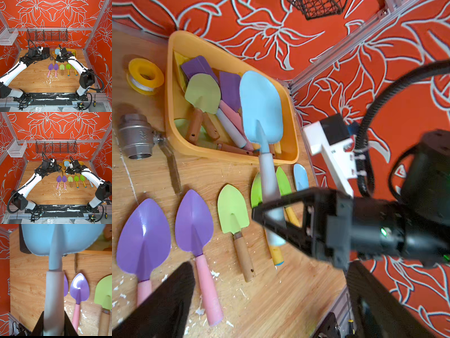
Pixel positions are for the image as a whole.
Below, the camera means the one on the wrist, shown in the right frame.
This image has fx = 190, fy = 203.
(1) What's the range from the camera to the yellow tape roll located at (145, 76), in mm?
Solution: 351 millimetres, roughly.
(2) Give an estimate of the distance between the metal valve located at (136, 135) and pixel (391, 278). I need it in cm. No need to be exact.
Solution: Roughly 82 centimetres in a straight line.
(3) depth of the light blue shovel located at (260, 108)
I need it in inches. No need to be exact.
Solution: It's roughly 10 inches from the lens.
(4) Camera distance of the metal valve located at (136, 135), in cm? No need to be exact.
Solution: Its depth is about 28 centimetres.
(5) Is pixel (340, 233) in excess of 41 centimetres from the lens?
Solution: no
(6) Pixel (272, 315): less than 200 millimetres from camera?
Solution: no
